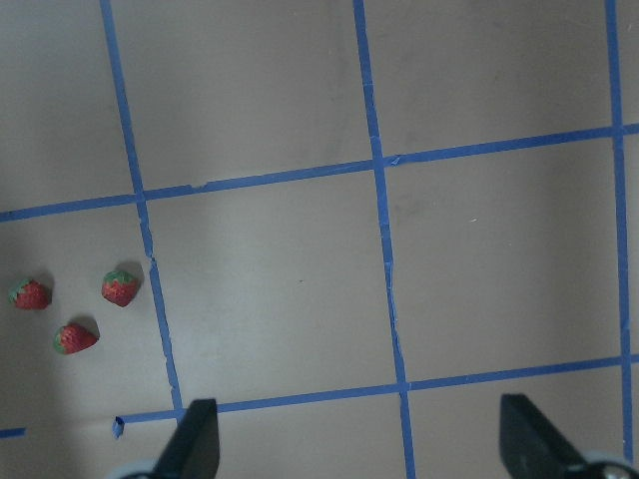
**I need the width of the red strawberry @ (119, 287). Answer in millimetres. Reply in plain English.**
In reality, the red strawberry @ (119, 287) is 33 mm wide.

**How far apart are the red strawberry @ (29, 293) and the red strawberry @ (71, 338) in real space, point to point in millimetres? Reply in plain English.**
The 3D distance between the red strawberry @ (29, 293) and the red strawberry @ (71, 338) comes to 61 mm.

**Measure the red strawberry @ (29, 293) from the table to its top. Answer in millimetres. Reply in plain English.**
As it sits, the red strawberry @ (29, 293) is 29 mm tall.

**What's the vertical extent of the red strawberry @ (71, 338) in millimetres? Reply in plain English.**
The red strawberry @ (71, 338) stands 29 mm high.

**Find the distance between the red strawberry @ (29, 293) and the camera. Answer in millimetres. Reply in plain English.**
The distance between the lens and the red strawberry @ (29, 293) is 461 mm.

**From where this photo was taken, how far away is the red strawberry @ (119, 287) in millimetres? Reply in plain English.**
From the viewpoint of this photo, the red strawberry @ (119, 287) is 455 mm away.

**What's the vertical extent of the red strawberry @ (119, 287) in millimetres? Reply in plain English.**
In this pose, the height of the red strawberry @ (119, 287) is 28 mm.

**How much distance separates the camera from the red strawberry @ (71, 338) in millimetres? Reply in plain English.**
Measured from the camera, the red strawberry @ (71, 338) is 465 mm away.

